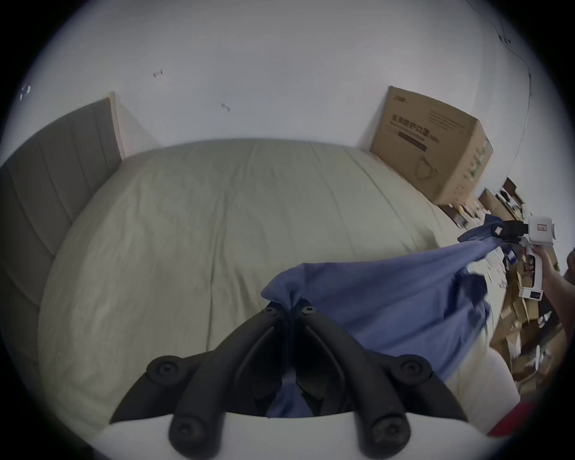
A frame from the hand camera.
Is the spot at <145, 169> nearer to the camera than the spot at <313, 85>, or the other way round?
the spot at <145, 169>
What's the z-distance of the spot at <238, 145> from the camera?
around 67.1 cm
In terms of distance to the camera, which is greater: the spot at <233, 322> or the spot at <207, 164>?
the spot at <207, 164>
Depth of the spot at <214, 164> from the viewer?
around 51.7 cm
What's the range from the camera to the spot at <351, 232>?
around 37.4 cm
